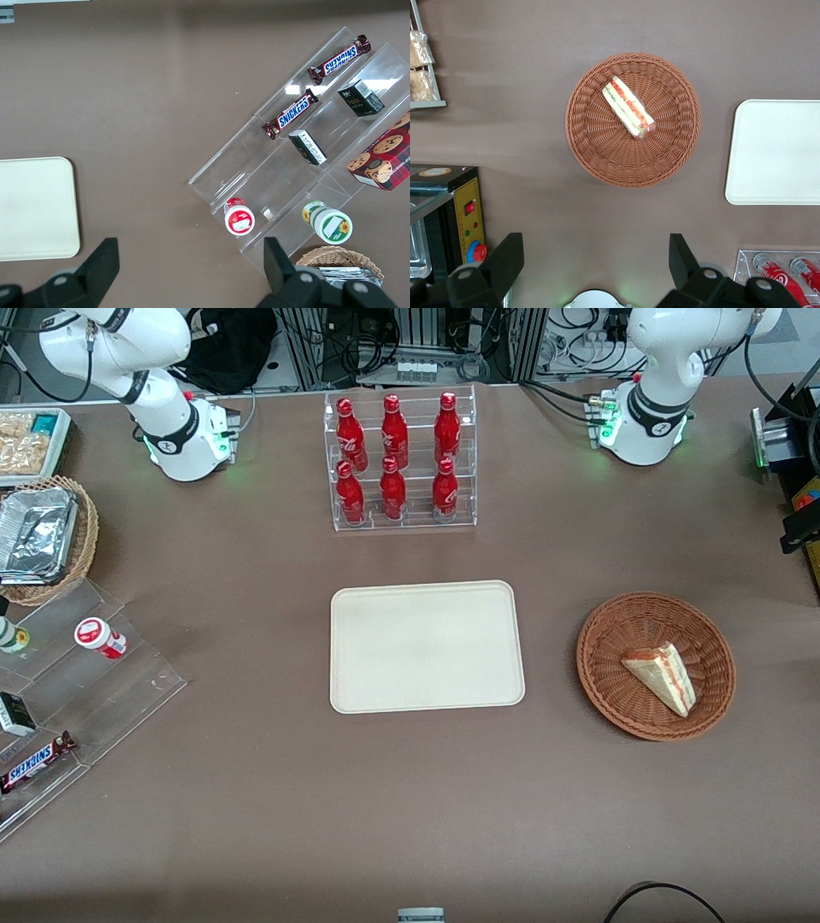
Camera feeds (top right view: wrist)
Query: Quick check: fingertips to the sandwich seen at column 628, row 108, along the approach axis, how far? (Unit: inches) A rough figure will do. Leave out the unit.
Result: 13
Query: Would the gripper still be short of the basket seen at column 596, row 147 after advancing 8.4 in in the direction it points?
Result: yes
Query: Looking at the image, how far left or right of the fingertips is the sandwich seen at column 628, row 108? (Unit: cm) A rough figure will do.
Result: 4 right
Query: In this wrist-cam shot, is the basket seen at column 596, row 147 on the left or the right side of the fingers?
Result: left
